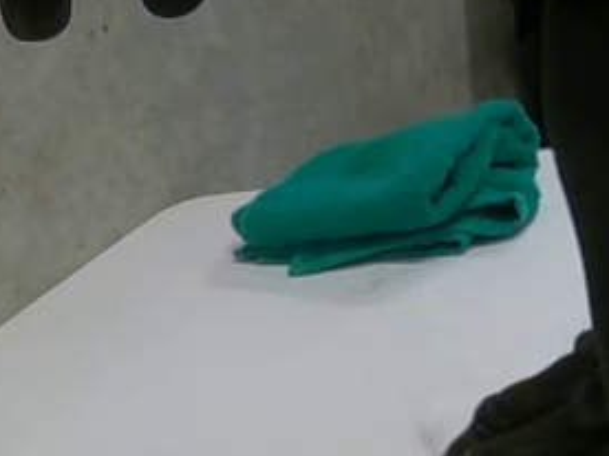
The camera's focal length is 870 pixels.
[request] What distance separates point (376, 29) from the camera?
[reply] 144.5 centimeters
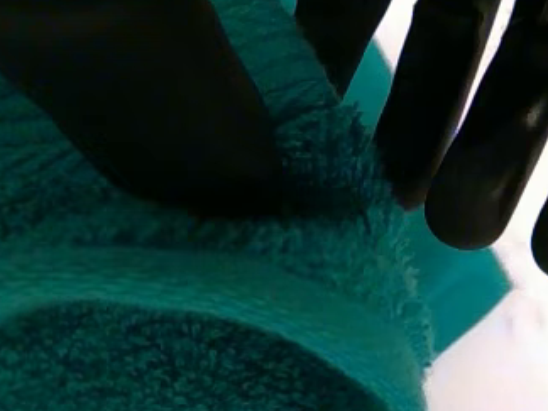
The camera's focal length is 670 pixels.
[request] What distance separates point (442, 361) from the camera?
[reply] 20.8 centimeters
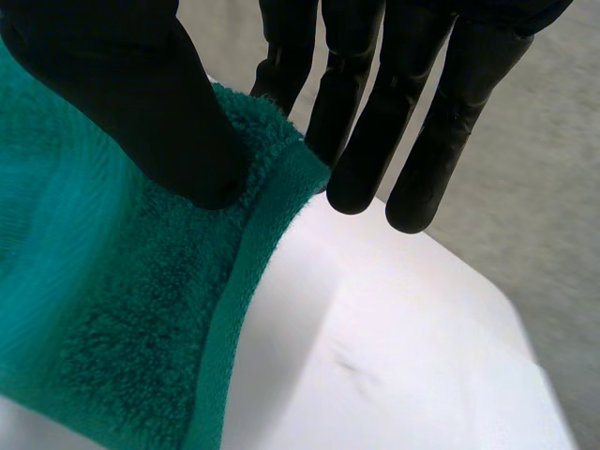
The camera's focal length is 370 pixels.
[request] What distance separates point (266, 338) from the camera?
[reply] 23.7 centimeters
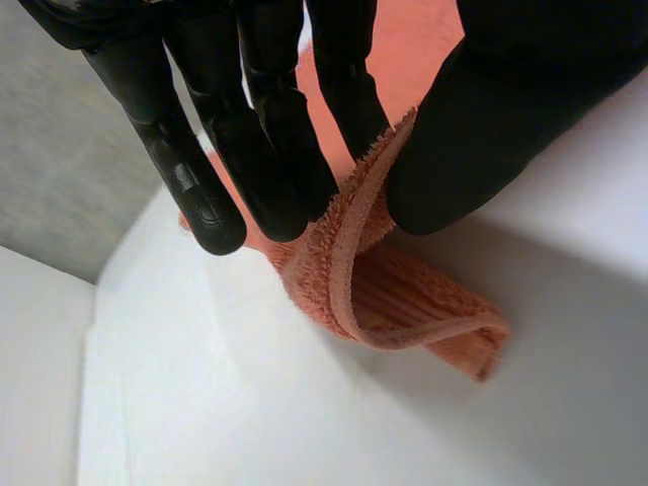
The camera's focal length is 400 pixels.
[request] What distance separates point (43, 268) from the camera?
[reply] 58.8 centimeters
